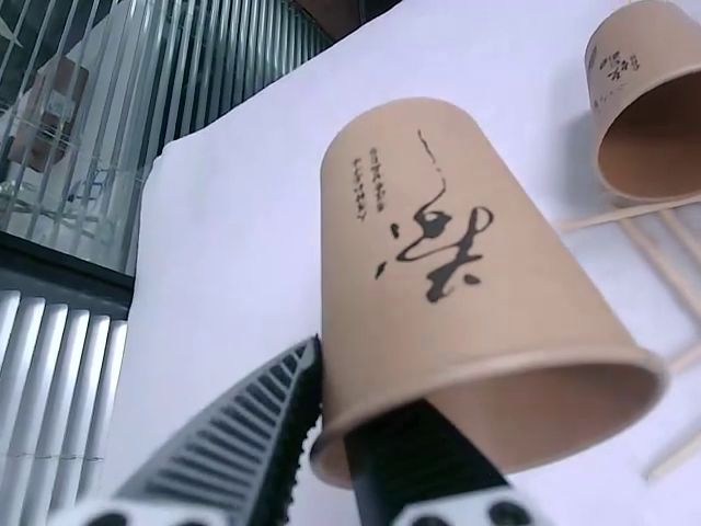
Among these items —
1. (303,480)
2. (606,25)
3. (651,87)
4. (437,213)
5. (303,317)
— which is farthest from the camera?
(303,317)

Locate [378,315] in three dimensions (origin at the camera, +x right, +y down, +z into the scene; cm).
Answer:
(0.6, 1.1, 10.6)

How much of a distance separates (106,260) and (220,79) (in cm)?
40.4

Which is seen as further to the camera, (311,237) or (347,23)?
(347,23)

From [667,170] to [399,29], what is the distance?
0.885 ft

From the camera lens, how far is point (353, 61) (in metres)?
0.46

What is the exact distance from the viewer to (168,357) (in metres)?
0.48

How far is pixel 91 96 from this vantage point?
0.66 metres

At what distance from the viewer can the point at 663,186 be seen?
9.87 inches

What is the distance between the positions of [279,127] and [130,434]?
1.085 feet

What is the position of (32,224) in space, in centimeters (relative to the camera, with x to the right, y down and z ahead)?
(-35.8, -4.5, 55.6)

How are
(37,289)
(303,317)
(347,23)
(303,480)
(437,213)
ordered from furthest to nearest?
(347,23), (37,289), (303,317), (303,480), (437,213)

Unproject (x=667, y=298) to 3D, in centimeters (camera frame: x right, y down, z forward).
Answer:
(15.5, 1.7, 24.4)

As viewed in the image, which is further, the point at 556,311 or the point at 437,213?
the point at 437,213

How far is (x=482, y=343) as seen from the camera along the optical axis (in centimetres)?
9.0

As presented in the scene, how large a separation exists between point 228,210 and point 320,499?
0.29 m

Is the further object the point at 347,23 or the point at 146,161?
the point at 347,23

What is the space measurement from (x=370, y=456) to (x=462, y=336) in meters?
0.03

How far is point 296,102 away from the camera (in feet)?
1.62

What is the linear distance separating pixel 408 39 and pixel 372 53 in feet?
0.12

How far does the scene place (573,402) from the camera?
139 millimetres

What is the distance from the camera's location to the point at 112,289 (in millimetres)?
551

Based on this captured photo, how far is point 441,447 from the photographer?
9.3cm
